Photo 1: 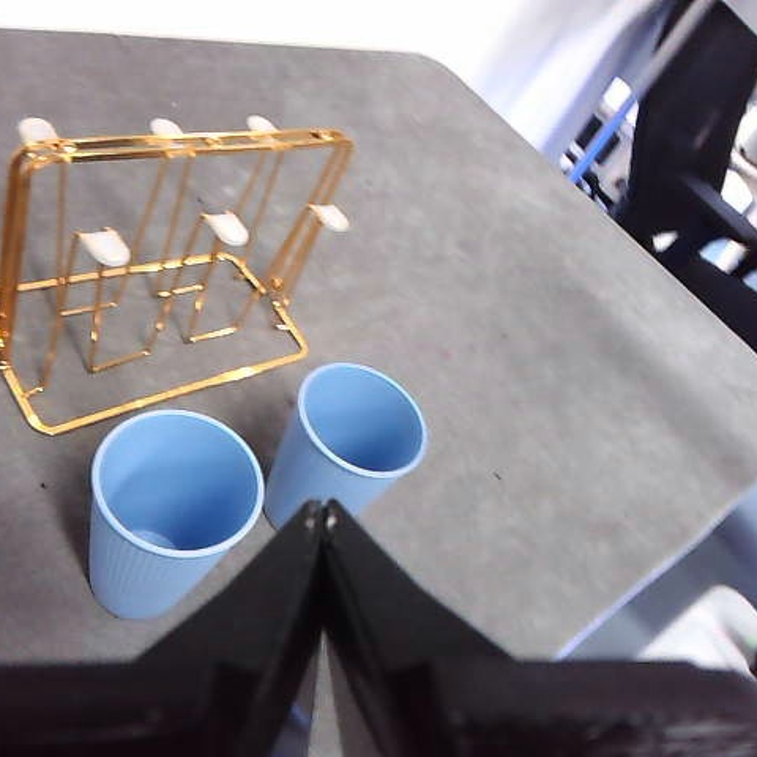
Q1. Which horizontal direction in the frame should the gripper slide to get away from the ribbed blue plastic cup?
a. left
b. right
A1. b

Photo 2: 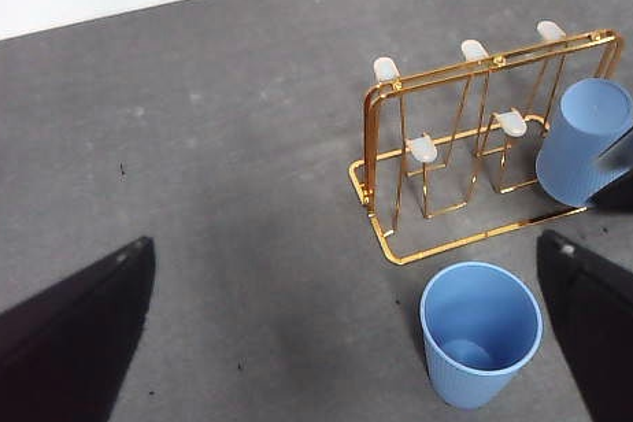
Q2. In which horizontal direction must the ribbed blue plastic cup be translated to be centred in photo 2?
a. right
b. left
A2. b

